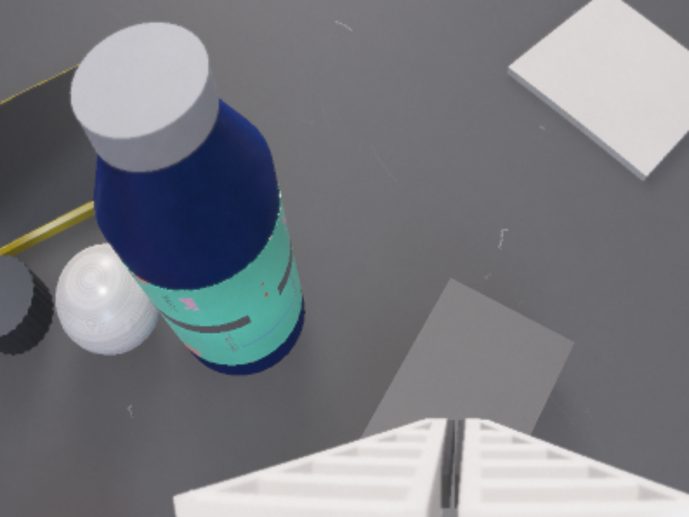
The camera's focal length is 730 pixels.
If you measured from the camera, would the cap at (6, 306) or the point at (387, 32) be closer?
The cap at (6, 306).
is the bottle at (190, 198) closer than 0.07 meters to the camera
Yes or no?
No.
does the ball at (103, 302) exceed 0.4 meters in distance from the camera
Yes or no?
No.
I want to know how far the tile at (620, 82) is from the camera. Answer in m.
0.312 meters.
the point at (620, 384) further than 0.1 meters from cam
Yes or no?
Yes.
